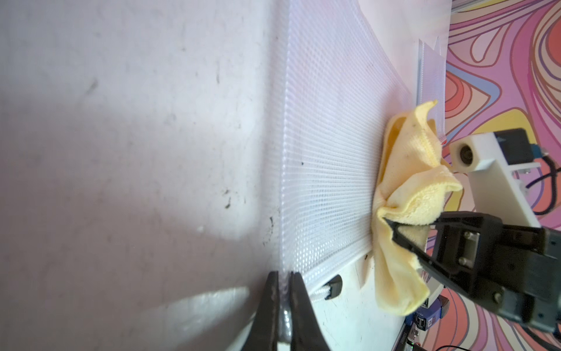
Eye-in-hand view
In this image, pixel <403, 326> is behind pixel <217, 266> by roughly 11.8 inches.
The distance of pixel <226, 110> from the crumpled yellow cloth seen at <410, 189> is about 6.0 inches.
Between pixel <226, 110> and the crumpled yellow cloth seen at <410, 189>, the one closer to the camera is pixel <226, 110>.
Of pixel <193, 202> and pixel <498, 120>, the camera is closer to pixel <193, 202>.
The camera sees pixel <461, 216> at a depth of 6.5 inches.
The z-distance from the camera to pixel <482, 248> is 6.1 inches.
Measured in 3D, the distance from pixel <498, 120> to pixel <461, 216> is 21.7 inches.
